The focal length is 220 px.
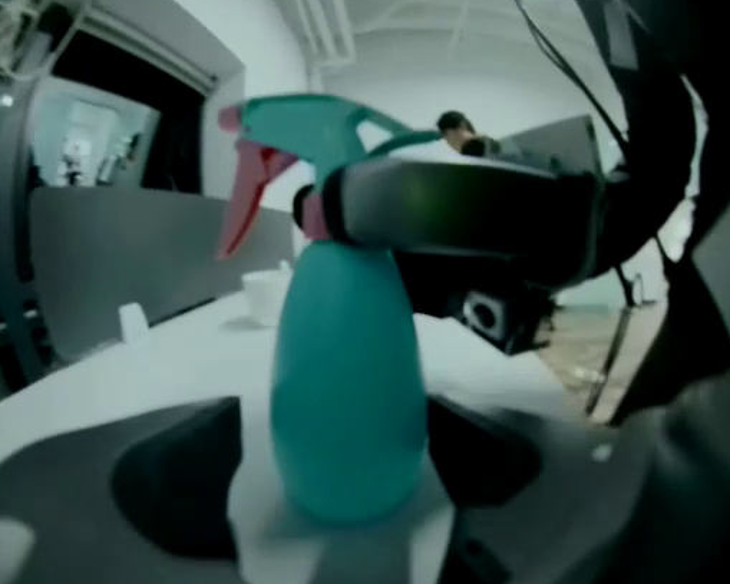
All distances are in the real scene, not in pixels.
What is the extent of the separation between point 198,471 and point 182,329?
1.194 ft

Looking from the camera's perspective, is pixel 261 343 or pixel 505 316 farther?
pixel 261 343

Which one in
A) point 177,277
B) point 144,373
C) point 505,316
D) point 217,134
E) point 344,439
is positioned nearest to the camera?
point 344,439

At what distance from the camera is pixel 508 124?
173.1 centimetres

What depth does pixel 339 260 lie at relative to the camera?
0.070 m

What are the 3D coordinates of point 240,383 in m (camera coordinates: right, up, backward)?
(-0.118, -0.090, -0.177)

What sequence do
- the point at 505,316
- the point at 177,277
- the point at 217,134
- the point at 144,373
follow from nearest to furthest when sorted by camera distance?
the point at 505,316
the point at 144,373
the point at 177,277
the point at 217,134

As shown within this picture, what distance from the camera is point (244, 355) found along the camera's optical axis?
0.743ft

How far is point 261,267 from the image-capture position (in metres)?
0.618

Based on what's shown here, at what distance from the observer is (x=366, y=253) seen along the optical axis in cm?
7.6

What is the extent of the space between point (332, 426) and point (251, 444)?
109mm

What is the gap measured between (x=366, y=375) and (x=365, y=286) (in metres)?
0.026

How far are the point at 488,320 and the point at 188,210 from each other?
1.679 feet

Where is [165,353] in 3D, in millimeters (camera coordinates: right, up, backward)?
(-260, -84, -208)

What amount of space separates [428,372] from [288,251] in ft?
2.391

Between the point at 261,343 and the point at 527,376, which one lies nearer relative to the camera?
the point at 527,376

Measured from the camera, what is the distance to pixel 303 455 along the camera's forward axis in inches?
2.31

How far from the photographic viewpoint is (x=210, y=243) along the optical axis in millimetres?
402

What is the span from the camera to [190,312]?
36.3cm

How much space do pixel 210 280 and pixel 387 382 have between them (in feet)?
1.630

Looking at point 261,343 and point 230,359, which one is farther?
point 261,343

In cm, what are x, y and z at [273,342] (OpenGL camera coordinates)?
(-11.9, -6.7, -26.2)

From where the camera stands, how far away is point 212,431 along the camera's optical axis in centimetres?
4.0
